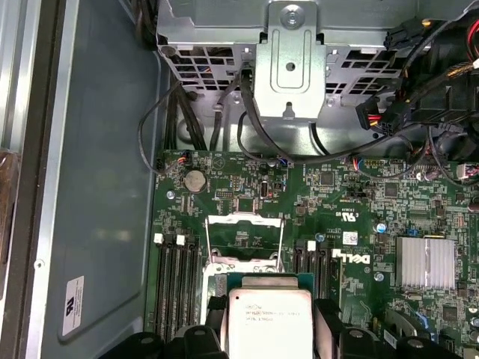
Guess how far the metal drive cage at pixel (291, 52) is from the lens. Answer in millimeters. 203
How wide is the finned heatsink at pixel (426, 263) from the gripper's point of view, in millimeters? 47
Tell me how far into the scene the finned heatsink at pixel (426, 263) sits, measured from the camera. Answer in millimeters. 251
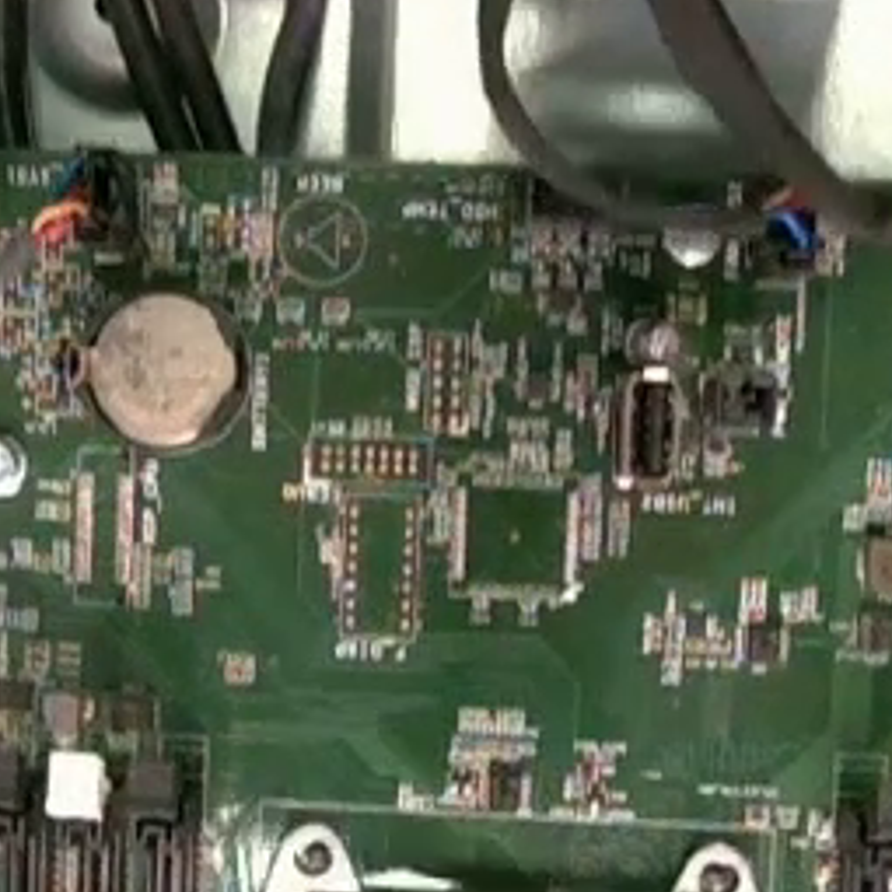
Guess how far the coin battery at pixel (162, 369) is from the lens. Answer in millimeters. 185
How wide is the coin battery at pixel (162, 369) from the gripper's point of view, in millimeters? 21
